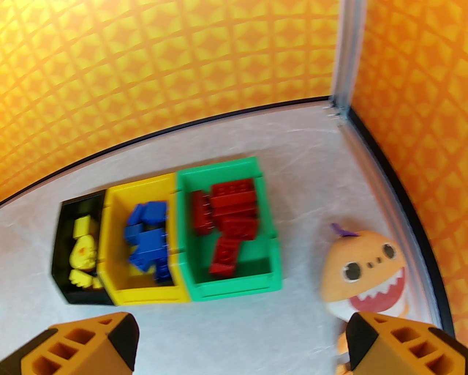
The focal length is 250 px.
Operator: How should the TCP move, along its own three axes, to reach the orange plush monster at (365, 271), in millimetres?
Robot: 141 millimetres right; 92 millimetres down; 118 millimetres forward
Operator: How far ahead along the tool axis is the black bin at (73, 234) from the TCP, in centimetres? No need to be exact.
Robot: 25 centimetres
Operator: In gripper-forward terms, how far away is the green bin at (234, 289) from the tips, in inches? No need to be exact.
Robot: 6 inches
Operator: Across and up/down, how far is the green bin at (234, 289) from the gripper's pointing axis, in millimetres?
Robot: 5 millimetres left; 153 millimetres down
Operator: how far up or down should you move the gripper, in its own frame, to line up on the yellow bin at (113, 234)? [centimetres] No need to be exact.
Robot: 11 centimetres down
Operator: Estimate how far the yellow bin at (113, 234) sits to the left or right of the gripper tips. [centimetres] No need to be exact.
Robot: 19 centimetres left
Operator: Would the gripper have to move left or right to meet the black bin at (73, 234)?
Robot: left
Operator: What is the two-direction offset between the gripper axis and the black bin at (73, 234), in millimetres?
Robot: 304 millimetres left; 142 millimetres down
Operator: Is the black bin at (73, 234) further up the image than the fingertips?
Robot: yes
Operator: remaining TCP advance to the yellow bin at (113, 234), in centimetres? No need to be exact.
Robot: 22 centimetres
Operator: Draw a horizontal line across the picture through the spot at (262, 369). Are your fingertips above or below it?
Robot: above
